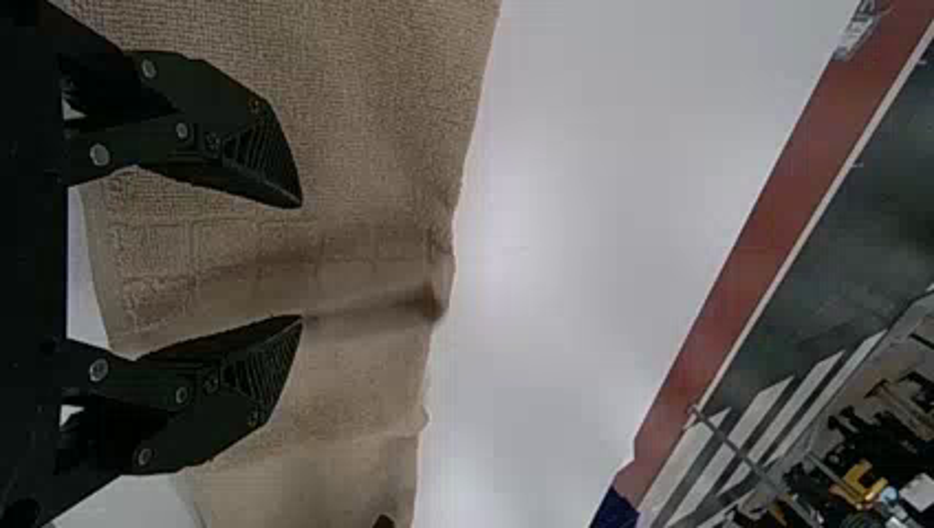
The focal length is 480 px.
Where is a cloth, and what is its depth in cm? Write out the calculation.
Location: (364, 67)
Endpoints: (93, 264), (452, 264)
Size in the image = 452 - 93 = 359 px
Physical size ~ 18.3 cm
Depth = focal length * physical size / size in the image = 480 * 18.3 / 359 = 24.5 cm
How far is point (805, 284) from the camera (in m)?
3.046
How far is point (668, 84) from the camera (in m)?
0.327
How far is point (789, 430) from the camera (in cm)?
507.2
